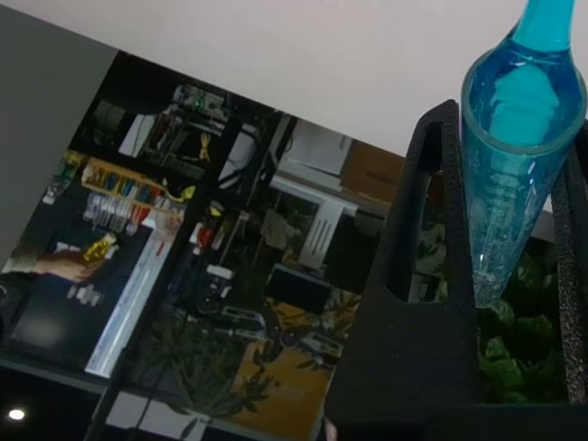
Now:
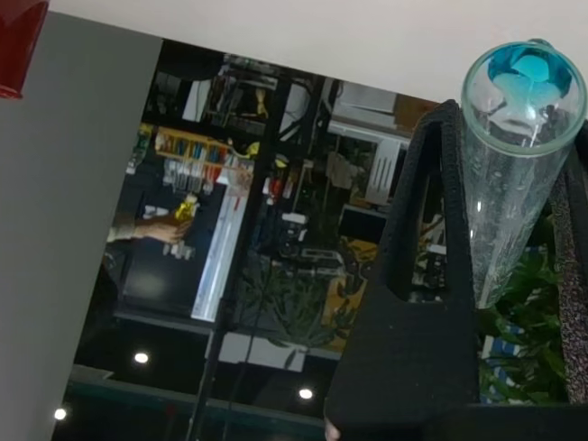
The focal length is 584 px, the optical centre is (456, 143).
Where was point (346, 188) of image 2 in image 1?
[280, 248]
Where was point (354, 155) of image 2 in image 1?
[293, 215]
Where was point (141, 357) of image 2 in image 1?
[16, 414]
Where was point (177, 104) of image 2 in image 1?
[114, 139]
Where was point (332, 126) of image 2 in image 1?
[275, 181]
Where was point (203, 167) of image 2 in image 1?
[130, 206]
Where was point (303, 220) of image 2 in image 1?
[229, 275]
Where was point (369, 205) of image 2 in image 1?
[301, 267]
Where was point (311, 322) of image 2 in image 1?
[219, 389]
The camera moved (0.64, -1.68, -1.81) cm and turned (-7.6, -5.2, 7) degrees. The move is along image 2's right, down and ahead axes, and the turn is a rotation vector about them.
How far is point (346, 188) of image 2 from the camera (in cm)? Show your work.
In image 1: (280, 248)
Lens distortion: small
Corrected for the turn = (280, 248) rotated by (7.6, 5.2, -7) degrees = (348, 185)
Parallax in y = 185 - 188 = -3 px, too small to triangulate
Depth ≈ 298.1 cm
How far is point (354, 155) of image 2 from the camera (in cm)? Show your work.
In image 1: (293, 215)
Lens distortion: small
Corrected for the turn = (293, 215) rotated by (7.6, 5.2, -7) degrees = (355, 152)
Parallax in y = 152 - 155 = -3 px, too small to triangulate
Depth ≈ 307.2 cm
